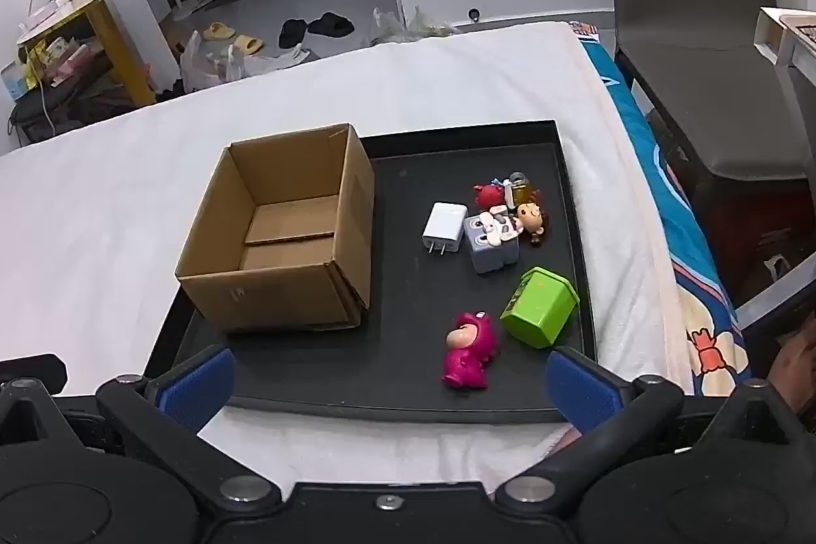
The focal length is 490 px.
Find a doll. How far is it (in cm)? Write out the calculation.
Pixel: (470, 342)
Opposite edges: (467, 388), (475, 314)
Apparent size = sqrt((475 - 467)**2 + (388 - 314)**2) = 74 px
True size ~ 6.0 cm
Distance = focal length * true size / apparent size = 490 * 6.0 / 74 = 39.7 cm
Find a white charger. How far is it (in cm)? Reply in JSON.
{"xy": [441, 234], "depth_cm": 46.9}
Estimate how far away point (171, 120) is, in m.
0.835
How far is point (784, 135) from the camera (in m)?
0.504
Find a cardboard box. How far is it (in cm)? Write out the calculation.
Pixel: (276, 251)
Opposite edges: (191, 230), (371, 225)
Apparent size = sqrt((371 - 191)**2 + (230 - 225)**2) = 180 px
True size ~ 17.5 cm
Distance = focal length * true size / apparent size = 490 * 17.5 / 180 = 47.6 cm
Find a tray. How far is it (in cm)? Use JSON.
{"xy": [380, 368], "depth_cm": 40.8}
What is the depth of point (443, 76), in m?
0.707
